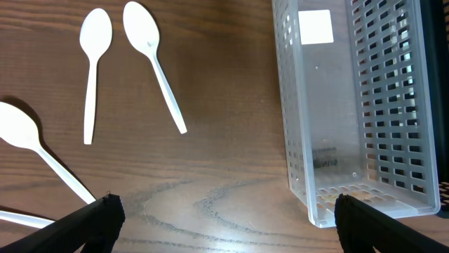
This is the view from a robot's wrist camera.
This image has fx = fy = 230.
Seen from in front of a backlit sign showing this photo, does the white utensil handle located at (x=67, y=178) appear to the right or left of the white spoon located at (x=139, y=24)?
Left.
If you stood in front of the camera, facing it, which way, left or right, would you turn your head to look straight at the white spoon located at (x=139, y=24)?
Right.
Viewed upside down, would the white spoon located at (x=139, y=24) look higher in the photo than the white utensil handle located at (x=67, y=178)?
No.
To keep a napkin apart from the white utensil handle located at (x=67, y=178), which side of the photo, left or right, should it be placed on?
Right.
